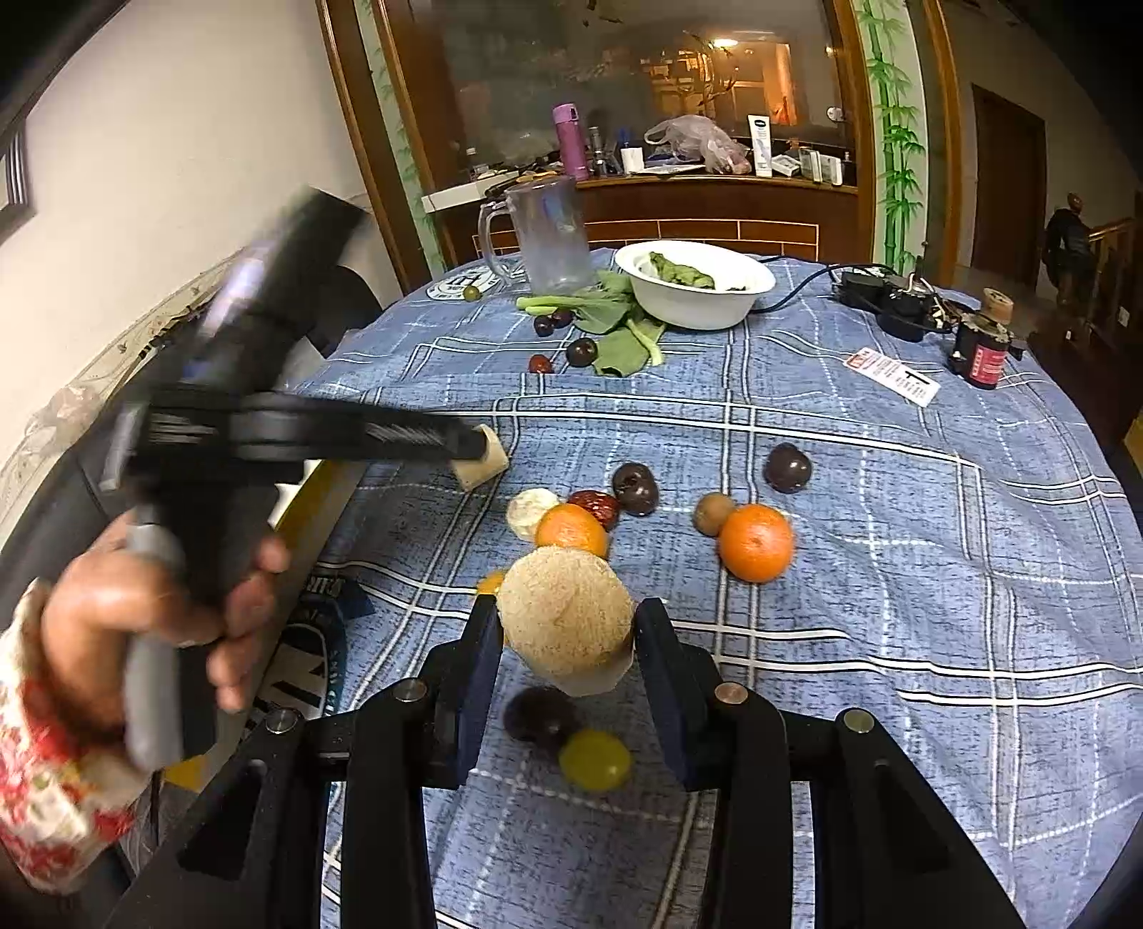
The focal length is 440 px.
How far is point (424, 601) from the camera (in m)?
0.22
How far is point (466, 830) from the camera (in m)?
0.13
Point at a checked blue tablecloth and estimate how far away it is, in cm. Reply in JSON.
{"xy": [894, 572], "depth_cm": 17.2}
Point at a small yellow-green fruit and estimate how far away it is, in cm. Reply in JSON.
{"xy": [595, 759], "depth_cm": 13.6}
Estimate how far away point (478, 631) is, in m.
0.10
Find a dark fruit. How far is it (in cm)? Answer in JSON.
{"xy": [538, 713], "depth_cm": 15.6}
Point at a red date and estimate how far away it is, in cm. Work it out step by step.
Position in the image: (597, 506)
Edge pixels: (579, 491), (618, 518)
Size in pixels = √((618 − 579)² + (518 − 491)²) = 47 px
True size ≈ 2.5 cm
Depth = focal length × true size / size in pixels = 440 × 2.5 / 47 = 23.4 cm
